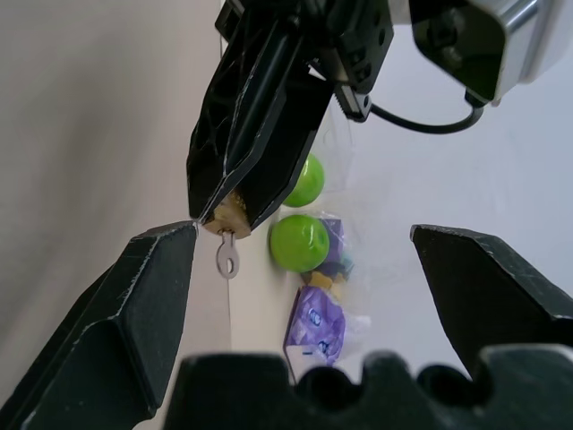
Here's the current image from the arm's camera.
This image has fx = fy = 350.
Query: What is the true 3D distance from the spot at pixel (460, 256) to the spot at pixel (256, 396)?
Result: 58 millimetres
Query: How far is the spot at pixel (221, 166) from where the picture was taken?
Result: 110 millimetres
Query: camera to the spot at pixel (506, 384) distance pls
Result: 45 millimetres
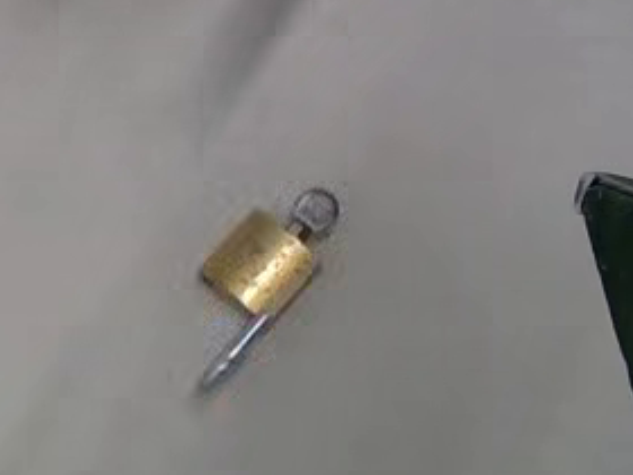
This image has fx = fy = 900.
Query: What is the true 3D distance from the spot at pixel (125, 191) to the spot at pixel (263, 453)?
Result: 81 millimetres
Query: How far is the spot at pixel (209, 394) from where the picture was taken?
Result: 217 millimetres
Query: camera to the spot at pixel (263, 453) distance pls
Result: 209 millimetres
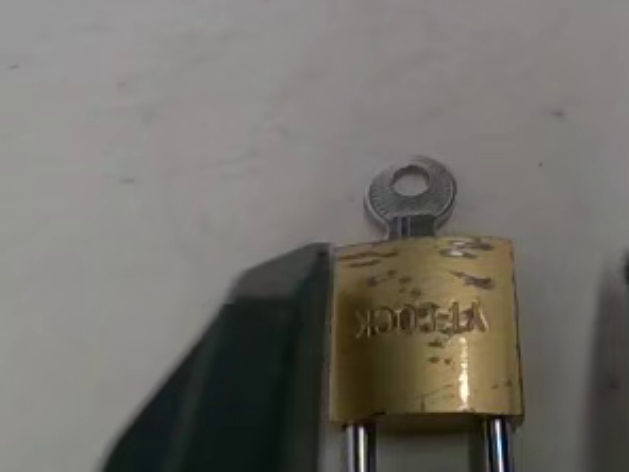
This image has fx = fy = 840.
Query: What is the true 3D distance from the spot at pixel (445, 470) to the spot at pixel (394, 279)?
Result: 24 millimetres
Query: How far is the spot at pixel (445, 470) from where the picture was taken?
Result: 100 millimetres
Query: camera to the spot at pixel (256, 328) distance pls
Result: 85 millimetres
